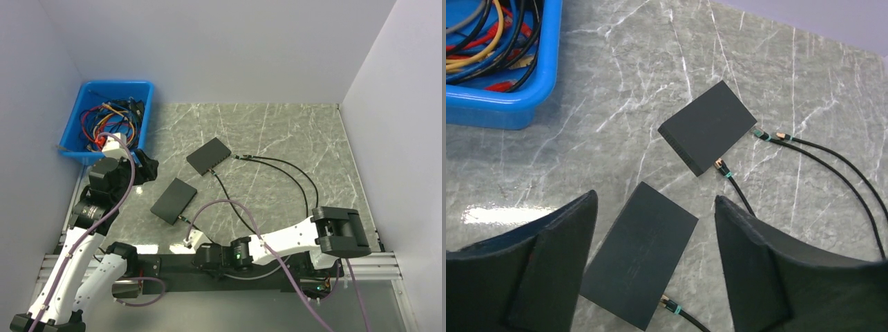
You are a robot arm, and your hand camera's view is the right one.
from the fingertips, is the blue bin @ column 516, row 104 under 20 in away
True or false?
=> True
